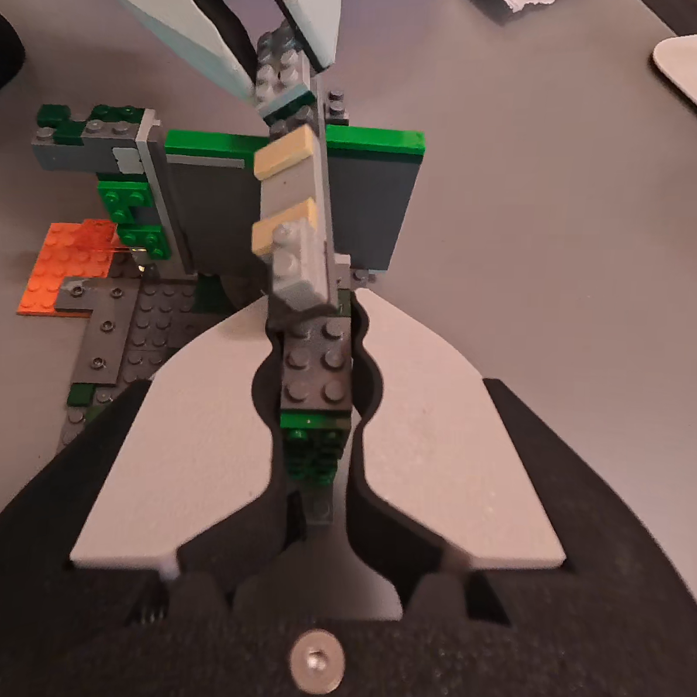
Prompt: Now determine: the spot at pixel <216, 546> or the spot at pixel <407, 86>, which is farther from the camera?
Response: The spot at pixel <407, 86>.

Prompt: What is the depth value of the spot at pixel <302, 455>?
Response: 12.3 cm.

Prompt: Say the depth of the spot at pixel <440, 416>.
Response: 8.8 cm.

Prompt: For this image, determine the depth of the spot at pixel <288, 374>.
Response: 10.7 cm.

Prompt: Guess how far the spot at pixel <564, 500> is from the lens.
Response: 7.4 cm.

Prompt: Estimate how far from the lens the spot at pixel <206, 582> is.
Response: 6.0 cm.

